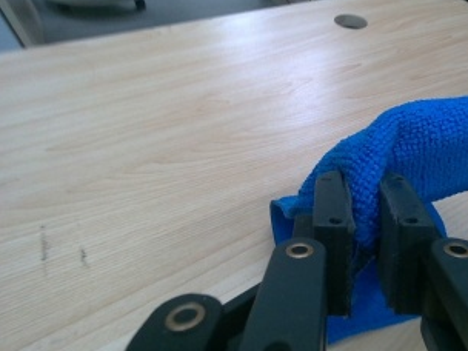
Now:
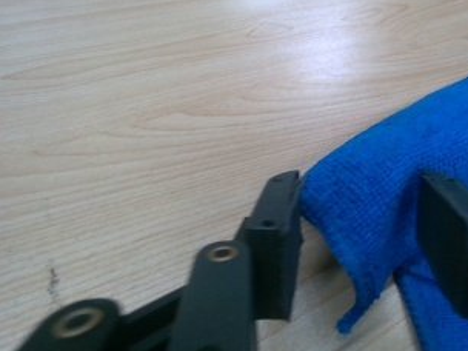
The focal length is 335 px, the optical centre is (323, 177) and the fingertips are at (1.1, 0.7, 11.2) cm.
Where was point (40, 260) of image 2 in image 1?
[76, 246]
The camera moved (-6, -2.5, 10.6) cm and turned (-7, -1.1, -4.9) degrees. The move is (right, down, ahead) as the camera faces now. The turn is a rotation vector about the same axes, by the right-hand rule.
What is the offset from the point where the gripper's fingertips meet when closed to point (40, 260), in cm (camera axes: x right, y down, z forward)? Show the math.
In image 1: (76, 246)
Lens distortion: small
Without the rotation = (76, 246) rotated by (7, 1.1, 4.9) degrees = (86, 183)
Disparity in y = 183 - 260 = -77 px
Pixels from centre = 183 - 177 = 6 px
Depth = (focal length × move down - pixels from centre × move ahead) / disparity = (335 × (-2.5) - 6 × 10.6) / (-77) = (-837.5 - 63.6) / (-77) = -901.1 / (-77) = 11.7 cm
Right of the camera = (x - centre x) × depth / focal length = (40 - 323) × 11.7 / 335 = -9.9 cm
Down from the camera = (y - centre y) × depth / focal length = (260 - 177) × 11.7 / 335 = 2.9 cm
Offset = (right, down, depth) - fingertips = (-9.9, 2.9, 11.7) - (1.1, 0.7, 11.2) = (-11.0, 2.2, 0.5) cm
Would the fingertips close on that exact spot? no
